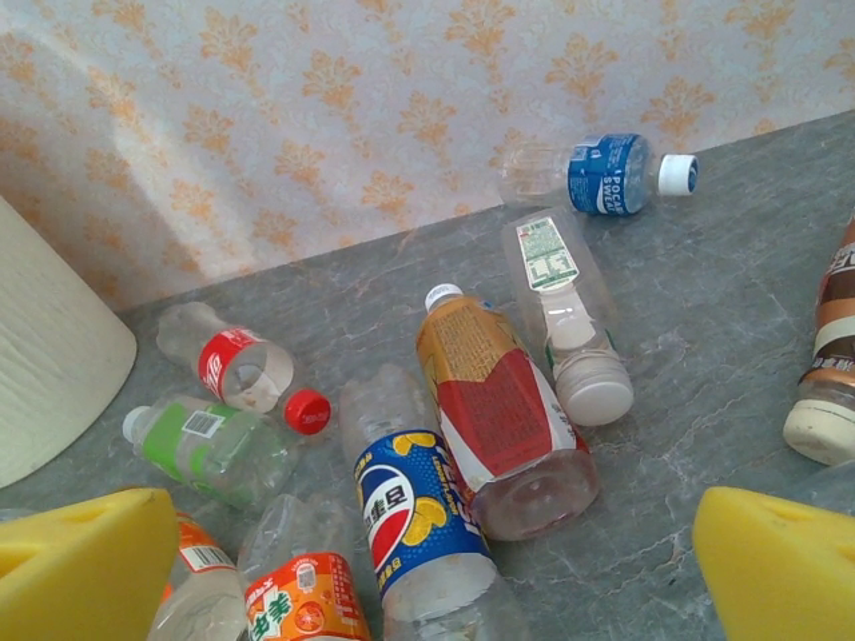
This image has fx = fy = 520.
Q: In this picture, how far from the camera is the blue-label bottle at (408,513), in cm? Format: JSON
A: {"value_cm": 25.1}
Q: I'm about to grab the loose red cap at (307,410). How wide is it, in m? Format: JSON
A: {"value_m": 0.032}
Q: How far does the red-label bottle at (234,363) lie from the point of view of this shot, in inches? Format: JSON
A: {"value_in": 15.6}
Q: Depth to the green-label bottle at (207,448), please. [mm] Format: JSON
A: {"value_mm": 342}
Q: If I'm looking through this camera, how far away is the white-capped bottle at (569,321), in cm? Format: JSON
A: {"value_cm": 31.3}
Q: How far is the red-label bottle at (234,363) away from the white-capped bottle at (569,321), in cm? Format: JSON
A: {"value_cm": 24.9}
